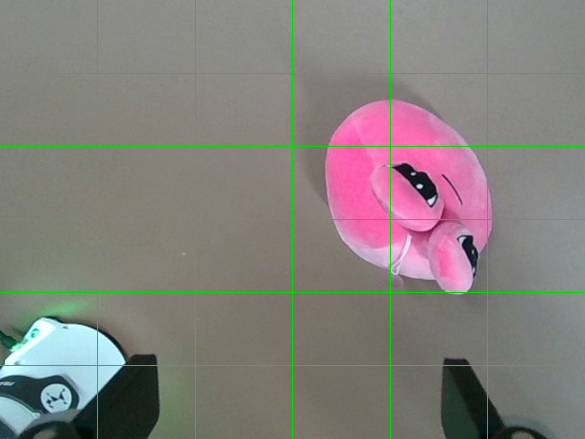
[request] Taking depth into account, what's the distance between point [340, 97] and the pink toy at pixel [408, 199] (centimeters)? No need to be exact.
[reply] 21
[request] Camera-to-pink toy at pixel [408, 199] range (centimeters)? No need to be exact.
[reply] 36
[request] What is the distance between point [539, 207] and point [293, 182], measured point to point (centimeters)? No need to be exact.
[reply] 28
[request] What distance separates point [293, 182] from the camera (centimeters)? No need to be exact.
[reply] 57
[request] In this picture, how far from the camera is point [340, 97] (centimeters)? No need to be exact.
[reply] 53
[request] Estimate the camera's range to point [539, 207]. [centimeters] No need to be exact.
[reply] 51
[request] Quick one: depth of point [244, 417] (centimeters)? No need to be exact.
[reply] 68
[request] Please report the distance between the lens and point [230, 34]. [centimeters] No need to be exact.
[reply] 54
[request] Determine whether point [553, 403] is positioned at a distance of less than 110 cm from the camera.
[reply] Yes.
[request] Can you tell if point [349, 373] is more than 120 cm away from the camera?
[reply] No.
